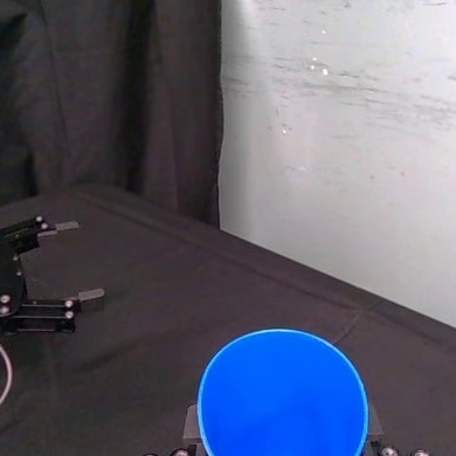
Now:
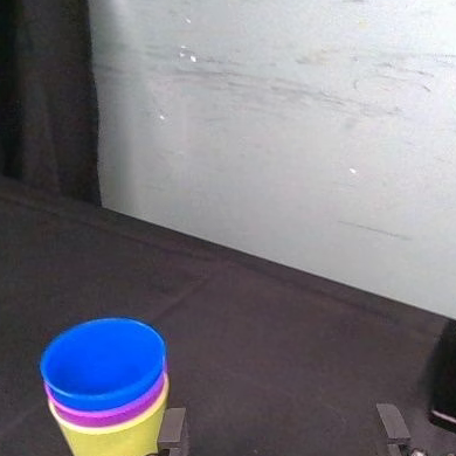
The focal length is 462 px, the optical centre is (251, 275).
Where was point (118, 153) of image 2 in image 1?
[235, 166]
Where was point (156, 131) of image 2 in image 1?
[277, 146]
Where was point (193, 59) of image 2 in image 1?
[325, 72]
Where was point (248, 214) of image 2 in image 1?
[372, 238]
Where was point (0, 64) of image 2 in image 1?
[132, 81]
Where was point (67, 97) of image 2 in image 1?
[192, 112]
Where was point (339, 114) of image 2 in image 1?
out of view
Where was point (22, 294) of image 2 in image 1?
[158, 335]
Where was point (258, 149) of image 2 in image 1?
[392, 170]
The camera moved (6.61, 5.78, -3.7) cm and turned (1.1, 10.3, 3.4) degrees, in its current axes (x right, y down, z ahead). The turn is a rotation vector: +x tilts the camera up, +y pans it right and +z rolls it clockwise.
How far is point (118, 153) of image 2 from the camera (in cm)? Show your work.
In image 1: (235, 166)
Lens distortion: small
Without the rotation = (235, 166) rotated by (-1.1, -10.3, -3.4) degrees = (144, 177)
Parallax in x = 144 - 118 = 26 px
Pixels from centre = 144 - 251 = -107 px
Depth = (focal length * move right - pixels from centre * move ahead) / parallax = (462 * 6.61 - (-107) * (-3.7)) / 26 = (3053.82 - 395.9) / 26 = 2657.92 / 26 = 102.2 cm
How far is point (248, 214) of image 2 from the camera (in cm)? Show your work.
In image 1: (372, 238)
Lens distortion: small
Without the rotation = (372, 238) rotated by (-1.1, -10.3, -3.4) degrees = (284, 243)
Parallax in x = 284 - 248 = 36 px
Pixels from centre = 284 - 251 = 33 px
Depth = (focal length * move right - pixels from centre * move ahead) / parallax = (462 * 6.61 - 33 * (-3.7)) / 36 = (3053.82 - (-122.1)) / 36 = 3175.92 / 36 = 88.2 cm
